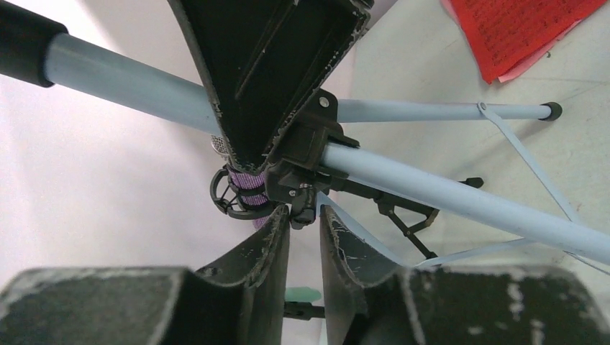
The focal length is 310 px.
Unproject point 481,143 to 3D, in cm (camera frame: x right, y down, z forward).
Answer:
(23.2, -4.0, 40.7)

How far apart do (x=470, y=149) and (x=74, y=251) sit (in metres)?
0.605

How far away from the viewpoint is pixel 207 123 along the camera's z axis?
12.7 centimetres

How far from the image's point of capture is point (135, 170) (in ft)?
1.767

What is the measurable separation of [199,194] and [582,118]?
557 mm

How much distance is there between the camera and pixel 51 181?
0.481 m

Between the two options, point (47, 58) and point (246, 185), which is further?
point (246, 185)

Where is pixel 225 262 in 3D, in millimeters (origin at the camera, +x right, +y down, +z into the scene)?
(-21, 23, 79)

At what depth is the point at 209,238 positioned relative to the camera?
1.862 feet

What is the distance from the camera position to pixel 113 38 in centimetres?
57.5

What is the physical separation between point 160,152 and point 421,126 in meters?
0.466

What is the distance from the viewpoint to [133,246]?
510 mm

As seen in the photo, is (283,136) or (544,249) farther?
(544,249)

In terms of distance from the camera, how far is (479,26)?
0.463 m

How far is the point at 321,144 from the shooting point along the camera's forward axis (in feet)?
0.418

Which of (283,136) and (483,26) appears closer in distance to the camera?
(283,136)

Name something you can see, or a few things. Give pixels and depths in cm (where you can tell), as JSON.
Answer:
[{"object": "small black knob", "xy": [303, 214], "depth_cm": 14.2}, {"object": "pink sheet", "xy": [529, 63], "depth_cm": 37.6}, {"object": "tripod tubes", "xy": [446, 198], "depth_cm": 13.8}, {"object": "glittery purple microphone", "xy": [253, 180]}]

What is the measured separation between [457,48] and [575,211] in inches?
12.37
